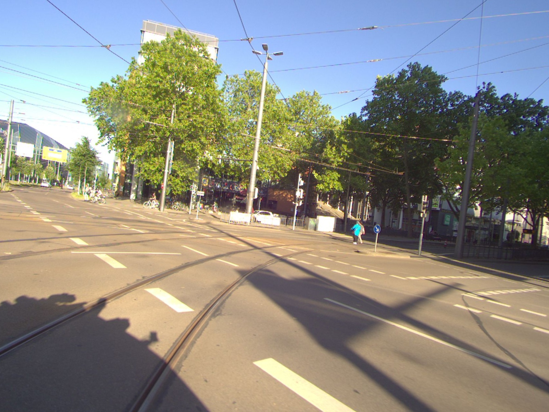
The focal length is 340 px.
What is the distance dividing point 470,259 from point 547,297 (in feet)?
38.2

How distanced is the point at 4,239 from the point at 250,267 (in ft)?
19.9

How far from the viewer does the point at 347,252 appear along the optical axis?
1662cm

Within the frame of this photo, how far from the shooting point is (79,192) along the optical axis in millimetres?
53709

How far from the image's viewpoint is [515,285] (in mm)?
13300

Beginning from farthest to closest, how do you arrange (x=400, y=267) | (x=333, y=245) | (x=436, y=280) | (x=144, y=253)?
(x=333, y=245) → (x=400, y=267) → (x=436, y=280) → (x=144, y=253)

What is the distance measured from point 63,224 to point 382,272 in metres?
12.0

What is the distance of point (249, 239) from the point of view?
1680 centimetres

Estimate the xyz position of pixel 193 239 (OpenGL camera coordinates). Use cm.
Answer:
(-323, -130, -1340)

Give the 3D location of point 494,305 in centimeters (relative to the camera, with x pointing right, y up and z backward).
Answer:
(542, -235, -837)

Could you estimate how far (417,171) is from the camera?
4285 cm

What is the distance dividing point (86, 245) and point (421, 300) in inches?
335

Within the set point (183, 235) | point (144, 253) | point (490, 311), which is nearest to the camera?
point (490, 311)

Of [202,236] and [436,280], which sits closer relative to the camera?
[436,280]

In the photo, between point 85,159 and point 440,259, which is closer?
point 440,259

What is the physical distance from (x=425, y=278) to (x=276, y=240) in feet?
26.7

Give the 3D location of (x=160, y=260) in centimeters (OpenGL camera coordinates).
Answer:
(-274, -125, -801)

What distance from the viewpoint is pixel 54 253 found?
285 inches

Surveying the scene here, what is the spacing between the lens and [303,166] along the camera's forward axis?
52.4m

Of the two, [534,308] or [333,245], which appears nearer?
[534,308]

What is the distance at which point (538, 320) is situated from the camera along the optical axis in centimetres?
730

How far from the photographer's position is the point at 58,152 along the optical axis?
6138 centimetres

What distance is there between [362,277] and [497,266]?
1602 cm
